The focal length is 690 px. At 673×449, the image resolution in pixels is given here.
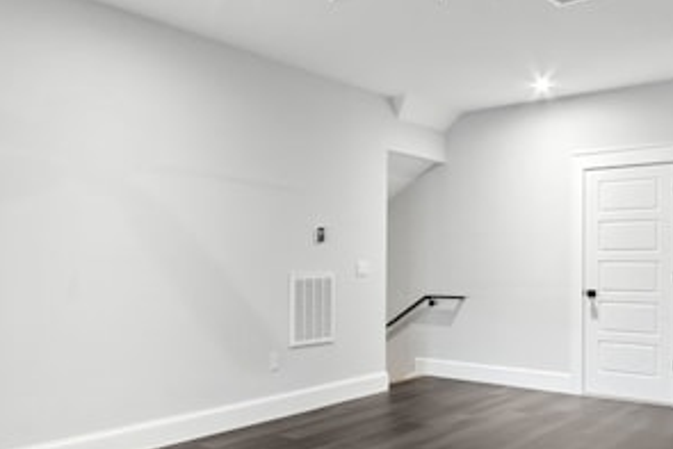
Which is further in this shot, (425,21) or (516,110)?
(516,110)

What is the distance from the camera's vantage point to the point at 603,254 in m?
6.50

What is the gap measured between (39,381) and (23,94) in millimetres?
1590

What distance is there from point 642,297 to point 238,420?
3.73m

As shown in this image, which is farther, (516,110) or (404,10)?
(516,110)

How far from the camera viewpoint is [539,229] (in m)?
6.83

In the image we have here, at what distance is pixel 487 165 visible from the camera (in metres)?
7.16

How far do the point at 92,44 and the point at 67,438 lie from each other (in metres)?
2.32

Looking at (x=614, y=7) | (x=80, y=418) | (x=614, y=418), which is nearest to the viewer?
(x=80, y=418)

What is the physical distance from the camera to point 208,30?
4.67 meters

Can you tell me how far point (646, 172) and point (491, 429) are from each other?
2.79 metres

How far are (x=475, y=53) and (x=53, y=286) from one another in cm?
349

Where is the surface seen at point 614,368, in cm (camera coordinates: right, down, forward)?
(243, 129, 639)

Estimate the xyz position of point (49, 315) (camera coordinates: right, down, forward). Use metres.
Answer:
(-1.62, 0.51, 3.67)

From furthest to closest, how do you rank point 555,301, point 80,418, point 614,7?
point 555,301, point 614,7, point 80,418

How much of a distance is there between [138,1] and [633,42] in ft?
11.3

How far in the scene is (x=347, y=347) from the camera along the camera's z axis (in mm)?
6004

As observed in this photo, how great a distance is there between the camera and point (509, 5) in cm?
441

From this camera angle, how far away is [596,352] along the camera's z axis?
21.3 ft

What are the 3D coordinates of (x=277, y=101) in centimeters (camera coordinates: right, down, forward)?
(-49, -95, 541)

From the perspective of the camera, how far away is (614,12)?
461 cm

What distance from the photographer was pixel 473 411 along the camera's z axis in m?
5.66
